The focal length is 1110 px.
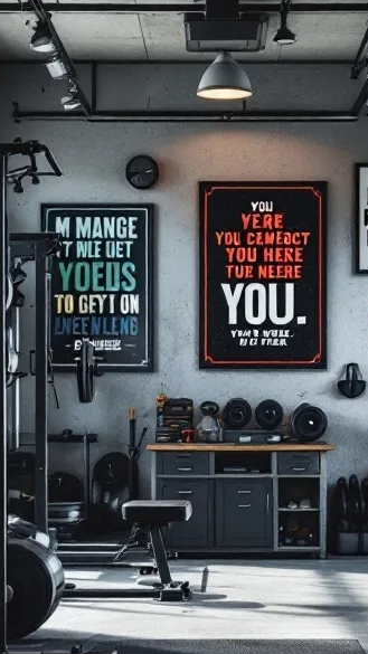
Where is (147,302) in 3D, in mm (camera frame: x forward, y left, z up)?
(9353, 308, 204)

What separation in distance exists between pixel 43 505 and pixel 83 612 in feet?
2.10

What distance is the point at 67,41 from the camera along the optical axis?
8.94m

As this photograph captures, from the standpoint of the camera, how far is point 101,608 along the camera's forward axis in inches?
251

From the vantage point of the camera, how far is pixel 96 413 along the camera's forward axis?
30.6 ft

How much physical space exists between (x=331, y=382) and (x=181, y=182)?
6.90 ft

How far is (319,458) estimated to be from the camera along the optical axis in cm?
862

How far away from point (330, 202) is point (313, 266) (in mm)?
557

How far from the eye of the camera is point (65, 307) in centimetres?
934

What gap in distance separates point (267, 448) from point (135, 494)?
132 cm

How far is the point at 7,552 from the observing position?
482cm

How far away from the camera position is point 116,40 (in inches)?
349

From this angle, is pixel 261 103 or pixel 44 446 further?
pixel 261 103

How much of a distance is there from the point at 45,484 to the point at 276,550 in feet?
9.28

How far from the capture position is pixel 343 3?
7917mm

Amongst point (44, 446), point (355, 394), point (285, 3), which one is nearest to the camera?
point (44, 446)

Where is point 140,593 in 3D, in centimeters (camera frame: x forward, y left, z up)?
(657, 26, -158)

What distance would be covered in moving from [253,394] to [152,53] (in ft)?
9.57

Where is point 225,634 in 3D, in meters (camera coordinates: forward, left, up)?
(5.63, -0.21, -1.57)

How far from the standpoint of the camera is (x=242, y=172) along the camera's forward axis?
371 inches

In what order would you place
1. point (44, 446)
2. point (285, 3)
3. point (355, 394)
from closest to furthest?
1. point (44, 446)
2. point (285, 3)
3. point (355, 394)

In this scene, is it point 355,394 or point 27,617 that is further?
point 355,394
